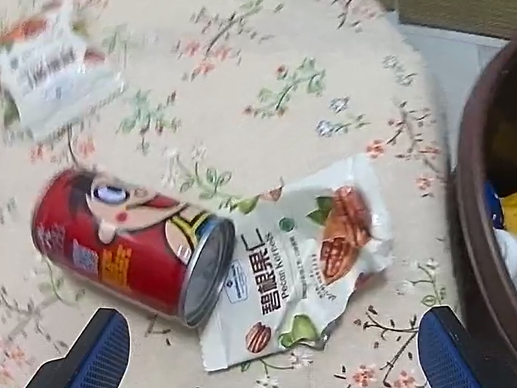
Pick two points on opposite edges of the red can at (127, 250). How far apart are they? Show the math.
True size ≈ 4.6 cm
Opposite edges: (111, 293), (150, 191)
Apparent size = √((150 − 111)² + (293 − 191)²) = 109 px
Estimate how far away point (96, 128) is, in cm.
25.4
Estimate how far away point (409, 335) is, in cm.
20.0
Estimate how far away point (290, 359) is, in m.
0.201
